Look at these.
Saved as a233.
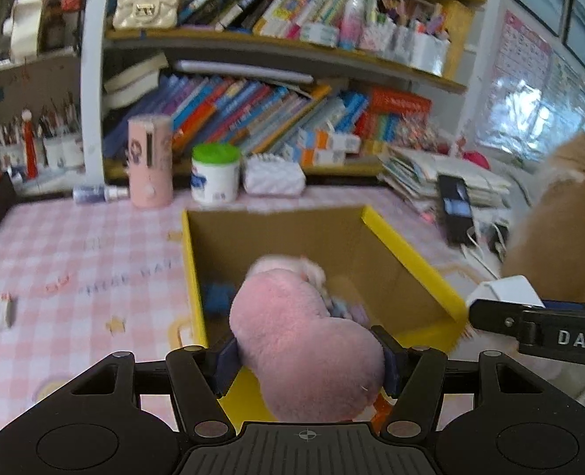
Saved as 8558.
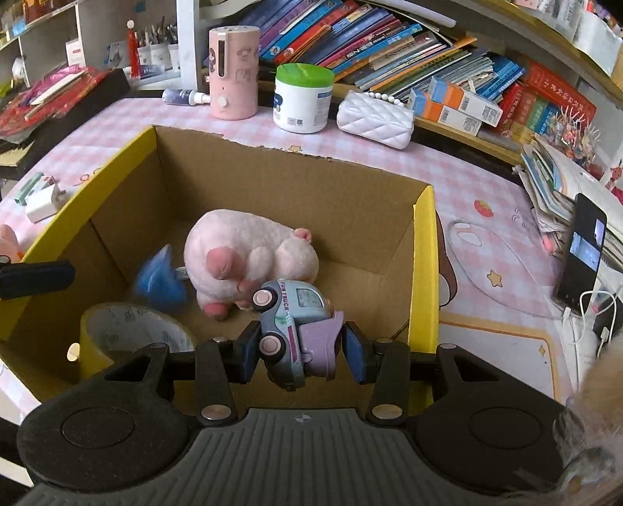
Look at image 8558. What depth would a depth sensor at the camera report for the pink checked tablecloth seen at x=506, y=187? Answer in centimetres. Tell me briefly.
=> 44 cm, roughly.
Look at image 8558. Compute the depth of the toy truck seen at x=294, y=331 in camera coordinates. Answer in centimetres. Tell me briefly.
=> Estimated at 12 cm.
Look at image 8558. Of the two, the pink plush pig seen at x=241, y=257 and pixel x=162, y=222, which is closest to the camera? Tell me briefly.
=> Closer: the pink plush pig seen at x=241, y=257
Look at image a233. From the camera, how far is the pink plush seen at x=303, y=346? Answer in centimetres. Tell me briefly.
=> 11 cm from the camera.
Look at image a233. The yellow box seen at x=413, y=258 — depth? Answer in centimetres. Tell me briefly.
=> I'd estimate 34 cm.
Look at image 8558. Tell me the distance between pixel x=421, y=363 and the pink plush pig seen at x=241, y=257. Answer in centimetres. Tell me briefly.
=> Estimated: 13 cm.
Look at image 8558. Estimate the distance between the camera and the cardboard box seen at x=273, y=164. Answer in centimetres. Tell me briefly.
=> Estimated at 21 cm.
